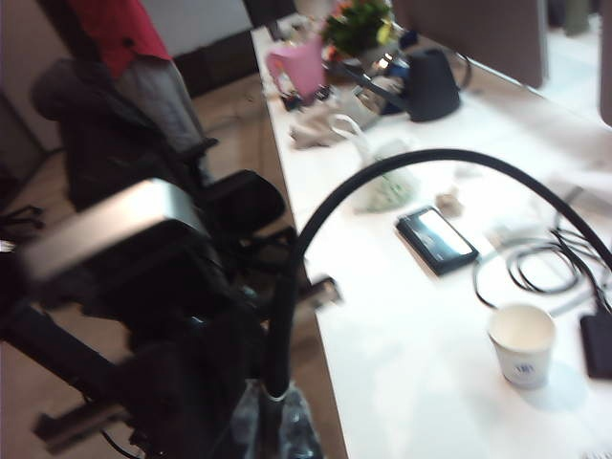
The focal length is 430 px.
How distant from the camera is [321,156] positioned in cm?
128.2

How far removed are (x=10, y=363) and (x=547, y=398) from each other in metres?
2.621

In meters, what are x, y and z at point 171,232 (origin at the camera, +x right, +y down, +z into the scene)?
(-0.067, 0.002, 0.209)

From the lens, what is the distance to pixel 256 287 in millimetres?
2097

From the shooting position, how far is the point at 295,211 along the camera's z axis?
107.8 centimetres

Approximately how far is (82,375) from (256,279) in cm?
163.5

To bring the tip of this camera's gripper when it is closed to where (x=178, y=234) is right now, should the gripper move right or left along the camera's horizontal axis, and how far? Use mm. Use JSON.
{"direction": "left", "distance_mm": 56}

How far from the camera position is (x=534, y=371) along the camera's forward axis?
1.689 feet

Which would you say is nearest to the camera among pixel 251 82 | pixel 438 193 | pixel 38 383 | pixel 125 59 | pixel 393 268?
pixel 393 268

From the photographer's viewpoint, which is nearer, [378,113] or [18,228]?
[378,113]

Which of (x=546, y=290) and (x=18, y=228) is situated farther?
(x=18, y=228)

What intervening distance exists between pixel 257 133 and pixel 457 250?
3263mm

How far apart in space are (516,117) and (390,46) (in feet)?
1.986

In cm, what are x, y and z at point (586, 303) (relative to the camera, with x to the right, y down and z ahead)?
(39.2, 10.8, 62.2)

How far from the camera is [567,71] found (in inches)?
47.60

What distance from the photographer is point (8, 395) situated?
209.5 cm

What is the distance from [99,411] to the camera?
238mm

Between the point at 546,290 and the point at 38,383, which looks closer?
the point at 546,290

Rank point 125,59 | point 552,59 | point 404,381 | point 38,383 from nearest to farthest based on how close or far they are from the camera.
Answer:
1. point 404,381
2. point 552,59
3. point 125,59
4. point 38,383

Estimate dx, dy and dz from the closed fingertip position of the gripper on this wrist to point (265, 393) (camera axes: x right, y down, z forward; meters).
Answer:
(-0.001, 0.000, 0.002)

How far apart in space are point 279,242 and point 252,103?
2870 millimetres

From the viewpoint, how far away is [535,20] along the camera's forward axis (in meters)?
1.031

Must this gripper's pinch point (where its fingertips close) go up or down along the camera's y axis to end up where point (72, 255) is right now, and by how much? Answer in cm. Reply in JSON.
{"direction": "up", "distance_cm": 2.5}

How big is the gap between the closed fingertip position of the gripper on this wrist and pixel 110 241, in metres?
0.133

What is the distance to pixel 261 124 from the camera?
13.032 feet

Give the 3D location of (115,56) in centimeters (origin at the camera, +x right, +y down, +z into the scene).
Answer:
(-72.7, -63.4, 161.9)

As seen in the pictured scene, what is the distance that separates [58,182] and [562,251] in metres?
4.795
